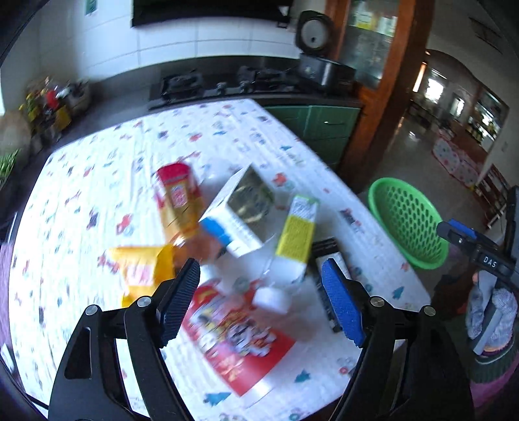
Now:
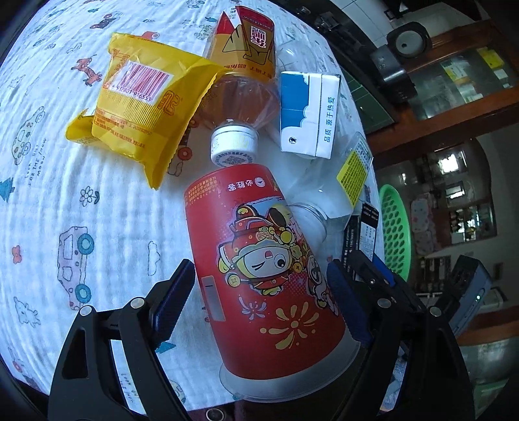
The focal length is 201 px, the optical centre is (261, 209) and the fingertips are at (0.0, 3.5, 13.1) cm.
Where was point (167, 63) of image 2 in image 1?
[146, 259]
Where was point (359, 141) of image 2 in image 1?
[295, 200]
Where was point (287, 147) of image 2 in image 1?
[239, 253]
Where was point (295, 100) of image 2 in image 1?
[217, 231]
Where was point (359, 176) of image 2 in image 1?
[303, 232]
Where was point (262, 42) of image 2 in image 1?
[182, 198]
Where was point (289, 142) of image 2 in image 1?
[237, 251]
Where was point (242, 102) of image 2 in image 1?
[194, 252]
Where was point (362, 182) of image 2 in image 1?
[307, 234]
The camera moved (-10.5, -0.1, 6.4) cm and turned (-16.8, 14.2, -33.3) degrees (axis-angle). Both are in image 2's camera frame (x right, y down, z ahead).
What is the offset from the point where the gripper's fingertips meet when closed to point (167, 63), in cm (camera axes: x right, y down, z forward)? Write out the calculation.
Match in image 1: (146, 259)
Lens distortion: too large to triangulate
Depth by eye: about 7.7 cm
Right of the camera: about -5.0 cm
Down from the camera: about -7.8 cm
Offset = (right, down, depth) - fingertips = (-5.0, -7.8, 7.7) - (0.0, 3.5, 13.1) = (-5.0, -11.3, -5.4) cm
Between the fingers? no
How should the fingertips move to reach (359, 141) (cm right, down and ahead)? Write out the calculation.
Match in image 1: (295, 200)
Lens distortion: too large to triangulate
Depth by eye: about 19.3 cm
Right of the camera: about 10.8 cm
Down from the camera: about -7.5 cm
Offset = (right, down, depth) - fingertips = (10.8, -7.5, 19.3) - (0.0, 3.5, 13.1) = (10.8, -11.0, 6.2) cm
Between the fingers? no
